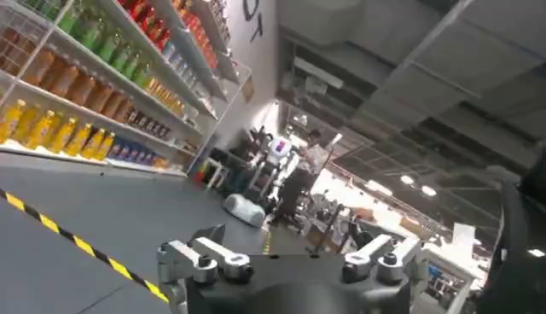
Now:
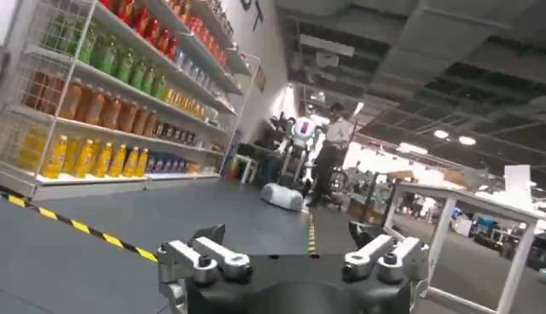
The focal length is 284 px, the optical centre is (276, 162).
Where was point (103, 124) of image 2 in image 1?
[71, 98]
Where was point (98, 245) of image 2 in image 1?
[29, 226]
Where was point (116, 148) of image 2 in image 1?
[79, 126]
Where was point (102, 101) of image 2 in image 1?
[76, 74]
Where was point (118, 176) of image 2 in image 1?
[75, 155]
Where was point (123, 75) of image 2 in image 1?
[105, 53]
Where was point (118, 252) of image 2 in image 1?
[50, 238]
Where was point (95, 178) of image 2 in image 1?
[48, 153]
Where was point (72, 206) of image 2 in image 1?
[11, 176]
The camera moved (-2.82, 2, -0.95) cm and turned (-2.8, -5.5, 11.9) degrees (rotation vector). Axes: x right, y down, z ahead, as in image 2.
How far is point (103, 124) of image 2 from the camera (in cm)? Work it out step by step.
Same point in image 1: (71, 98)
Lens distortion: small
Without the rotation = (71, 98) rotated by (2.8, 5.5, -11.9) degrees = (99, 127)
Parallax in x = 99 − 103 = -4 px, too small to triangulate
Estimated depth ≈ 190.9 cm
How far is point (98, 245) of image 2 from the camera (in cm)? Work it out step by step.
Same point in image 1: (29, 226)
Lens distortion: small
Without the rotation = (29, 226) rotated by (2.8, 5.5, -11.9) degrees = (91, 250)
Parallax in x = 91 − 98 = -7 px, too small to triangulate
Estimated depth ≈ 125.6 cm
